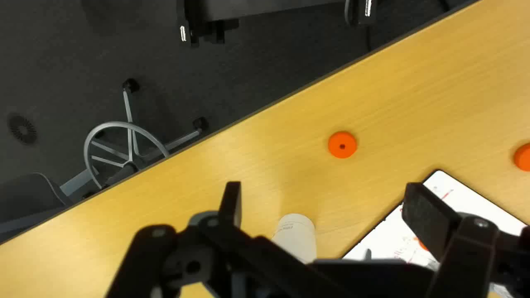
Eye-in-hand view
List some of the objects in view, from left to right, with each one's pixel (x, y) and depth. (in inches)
office chair: [131, 161], 61.3 in
white cylindrical bottle: [295, 234], 16.9 in
orange round disc: [341, 145], 16.4 in

